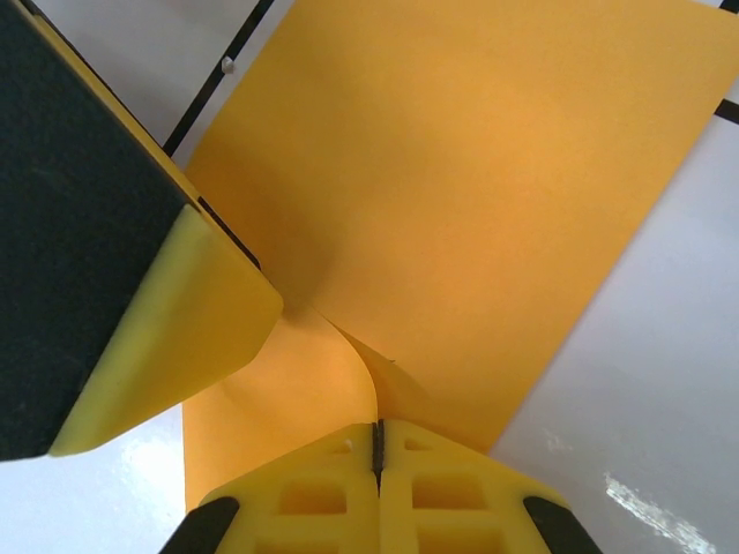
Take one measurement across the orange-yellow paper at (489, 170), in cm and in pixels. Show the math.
Physical size ≈ 9.8 cm
Edges: (278, 31), (618, 255)
Size in the image = √((618 − 278)² + (255 − 31)²) = 407 px
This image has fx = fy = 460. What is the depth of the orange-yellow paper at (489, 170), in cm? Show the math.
Depth = focal length × physical size / size in the image = 460 × 9.8 / 407 = 11.1 cm
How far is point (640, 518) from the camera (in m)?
0.086
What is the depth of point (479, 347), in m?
0.096
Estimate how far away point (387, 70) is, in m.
0.110
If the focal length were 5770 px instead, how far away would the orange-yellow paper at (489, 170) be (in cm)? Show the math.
Depth = focal length × physical size / size in the image = 5770 × 9.8 / 407 = 138.9 cm
